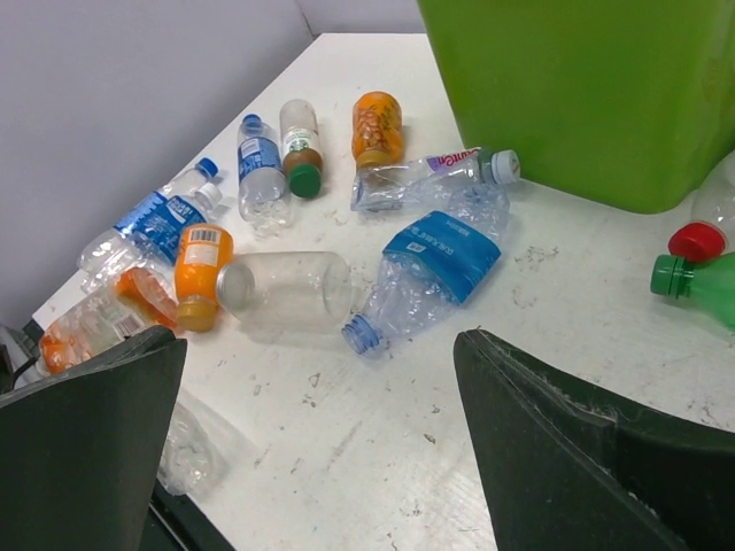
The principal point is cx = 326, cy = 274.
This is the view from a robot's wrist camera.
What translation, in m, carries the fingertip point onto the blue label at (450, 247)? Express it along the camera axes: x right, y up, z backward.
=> (0.115, 0.043, -0.302)
